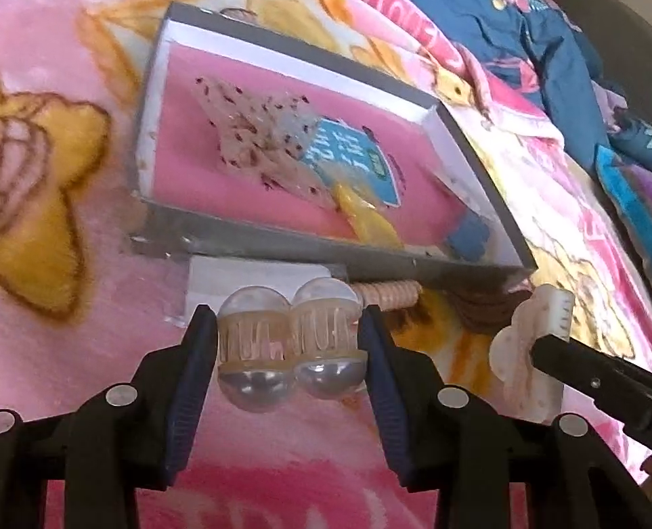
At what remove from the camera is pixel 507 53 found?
2.264ft

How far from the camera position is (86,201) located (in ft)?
0.62

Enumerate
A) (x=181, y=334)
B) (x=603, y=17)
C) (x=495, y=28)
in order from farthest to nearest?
(x=603, y=17) → (x=495, y=28) → (x=181, y=334)

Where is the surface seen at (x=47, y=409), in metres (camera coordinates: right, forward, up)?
(-0.102, 0.125, -0.058)

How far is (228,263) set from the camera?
0.20 metres

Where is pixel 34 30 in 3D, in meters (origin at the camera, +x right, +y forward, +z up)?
(-0.222, 0.223, 0.175)

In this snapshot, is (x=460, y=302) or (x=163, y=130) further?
(x=460, y=302)

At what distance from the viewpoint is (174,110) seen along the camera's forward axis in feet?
0.85

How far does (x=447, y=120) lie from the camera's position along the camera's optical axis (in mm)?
420

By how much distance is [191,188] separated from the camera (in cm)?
22.8

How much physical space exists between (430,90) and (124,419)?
22.42 inches

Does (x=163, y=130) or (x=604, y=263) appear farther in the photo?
(x=604, y=263)

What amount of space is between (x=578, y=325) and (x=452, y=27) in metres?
0.51

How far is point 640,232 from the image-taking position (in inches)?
26.53

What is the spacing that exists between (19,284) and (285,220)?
15.5 centimetres

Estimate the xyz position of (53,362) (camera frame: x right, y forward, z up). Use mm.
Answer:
(-105, 136, -42)

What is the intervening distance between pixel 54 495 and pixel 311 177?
224 millimetres

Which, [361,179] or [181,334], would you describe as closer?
[181,334]

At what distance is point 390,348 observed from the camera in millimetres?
103

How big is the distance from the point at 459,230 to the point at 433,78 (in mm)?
339

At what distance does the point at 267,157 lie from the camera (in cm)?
24.2

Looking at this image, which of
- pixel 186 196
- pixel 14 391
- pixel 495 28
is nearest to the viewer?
pixel 14 391

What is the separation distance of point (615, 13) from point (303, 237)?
91.56 inches
